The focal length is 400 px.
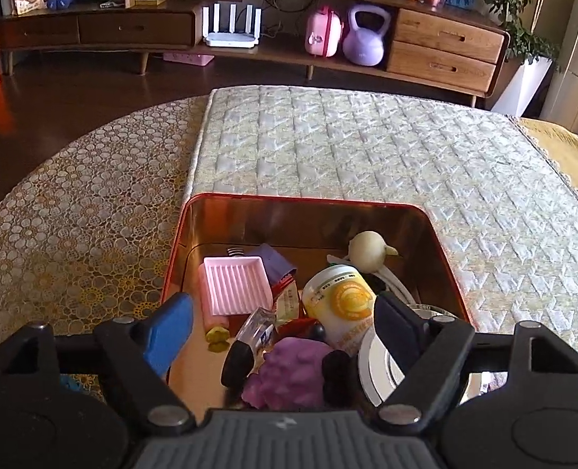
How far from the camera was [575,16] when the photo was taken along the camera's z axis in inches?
51.26

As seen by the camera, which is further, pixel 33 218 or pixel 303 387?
pixel 33 218

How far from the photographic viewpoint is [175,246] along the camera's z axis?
24.3 centimetres

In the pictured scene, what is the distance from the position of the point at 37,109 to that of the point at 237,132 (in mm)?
1462

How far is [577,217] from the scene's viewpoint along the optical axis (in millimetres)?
423

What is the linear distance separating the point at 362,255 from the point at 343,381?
0.109 metres

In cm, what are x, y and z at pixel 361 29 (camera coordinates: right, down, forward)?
(30.9, -85.4, 148.6)

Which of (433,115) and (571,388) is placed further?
(433,115)

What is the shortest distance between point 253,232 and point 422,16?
1.498 m

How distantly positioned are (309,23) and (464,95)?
0.784 metres

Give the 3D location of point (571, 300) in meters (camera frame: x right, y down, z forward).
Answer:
(0.282, 0.071, 0.321)

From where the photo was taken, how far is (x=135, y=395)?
6.3 centimetres

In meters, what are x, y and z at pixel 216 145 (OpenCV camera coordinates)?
(-0.082, -0.100, 0.436)

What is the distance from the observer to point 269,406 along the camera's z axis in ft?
0.671

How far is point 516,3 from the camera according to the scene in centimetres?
137.2

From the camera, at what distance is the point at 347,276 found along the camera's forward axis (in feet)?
0.831

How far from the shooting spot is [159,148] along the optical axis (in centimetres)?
43.6

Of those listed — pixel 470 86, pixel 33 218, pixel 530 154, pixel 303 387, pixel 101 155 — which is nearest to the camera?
pixel 303 387

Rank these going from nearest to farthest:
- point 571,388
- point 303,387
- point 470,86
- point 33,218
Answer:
point 571,388
point 303,387
point 33,218
point 470,86

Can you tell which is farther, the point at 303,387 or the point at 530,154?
the point at 530,154

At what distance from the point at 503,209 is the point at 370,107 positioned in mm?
246

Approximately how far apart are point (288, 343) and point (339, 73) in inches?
69.74

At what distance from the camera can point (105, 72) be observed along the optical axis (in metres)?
1.659
